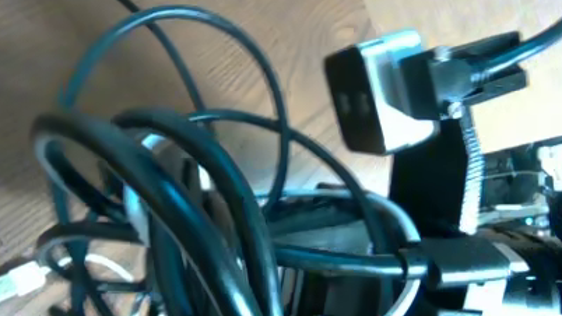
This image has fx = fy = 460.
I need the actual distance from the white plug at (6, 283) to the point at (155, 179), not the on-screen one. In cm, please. ~20.8 cm
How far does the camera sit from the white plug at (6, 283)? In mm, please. ~224 mm
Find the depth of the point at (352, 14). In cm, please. ~72.2 cm
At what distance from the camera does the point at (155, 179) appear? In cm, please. ~7.0 cm
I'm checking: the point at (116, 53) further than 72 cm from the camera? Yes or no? no
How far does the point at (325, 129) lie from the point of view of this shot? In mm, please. ~563 mm
